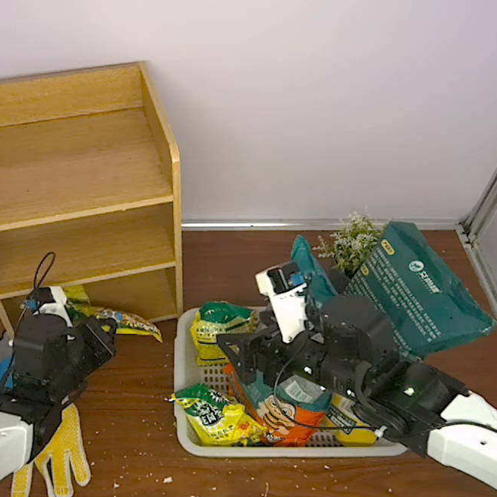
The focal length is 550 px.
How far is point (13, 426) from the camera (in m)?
0.61
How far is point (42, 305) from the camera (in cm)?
79.2
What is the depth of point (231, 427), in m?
0.83
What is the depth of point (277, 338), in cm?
65.8
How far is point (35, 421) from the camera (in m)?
0.63
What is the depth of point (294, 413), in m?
0.82
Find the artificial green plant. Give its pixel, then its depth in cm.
(349, 246), 96.7 cm
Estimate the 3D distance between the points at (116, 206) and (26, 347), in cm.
26.3
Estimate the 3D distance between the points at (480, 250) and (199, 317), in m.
0.75
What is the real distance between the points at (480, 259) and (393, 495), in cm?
63.7
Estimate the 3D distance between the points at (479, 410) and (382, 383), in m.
0.09
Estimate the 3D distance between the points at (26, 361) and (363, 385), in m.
0.39
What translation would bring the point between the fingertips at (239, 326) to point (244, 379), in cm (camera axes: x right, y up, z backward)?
-0.2, -5.7, 8.2
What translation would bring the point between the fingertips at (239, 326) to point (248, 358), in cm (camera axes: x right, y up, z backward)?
0.0, -2.9, 9.8
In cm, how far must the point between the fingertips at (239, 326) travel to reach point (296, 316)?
11.3
